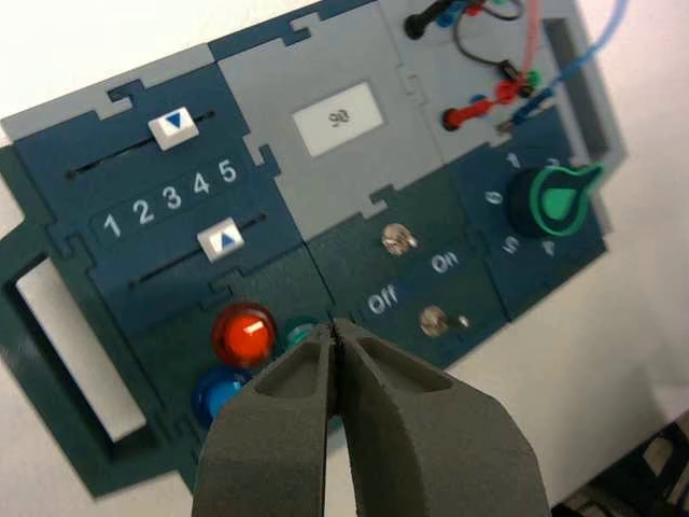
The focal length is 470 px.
Q: distance between the spot at pixel x=624, y=33 and the spot at pixel x=418, y=153 (centimeters)?
33.9 centimetres
Next: the spot at pixel x=450, y=269 or the spot at pixel x=624, y=33, which is closer to the camera?
The spot at pixel x=450, y=269
distance camera the spot at pixel x=134, y=139
Answer in centimeters.
20.9 centimetres
depth of the spot at pixel x=130, y=452 relative to the spot at pixel x=282, y=443, how much more
Answer in centimeters.
14.1 centimetres
what depth is the spot at pixel x=71, y=343 at
Answer in centimeters.
22.0 centimetres
Depth reading at the spot at pixel x=418, y=153 (centimeters)?
27.5 centimetres
Work out how far the spot at pixel x=282, y=443 is from the spot at pixel x=130, y=452. Answer in centimeters.
18.0 centimetres
